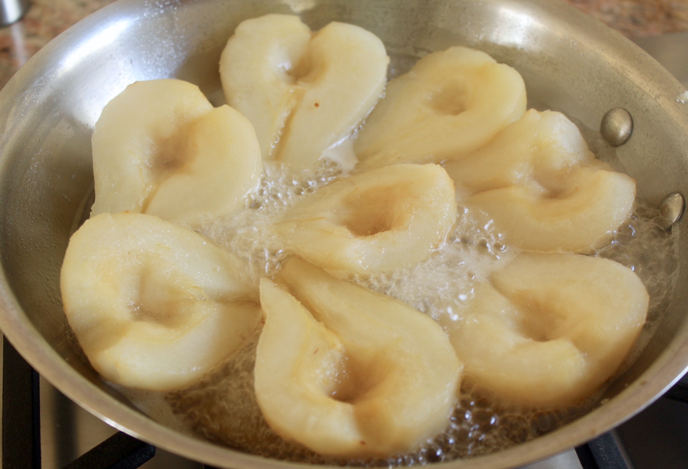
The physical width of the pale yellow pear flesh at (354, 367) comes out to 5.9 cm.
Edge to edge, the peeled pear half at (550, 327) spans 7.3 cm.
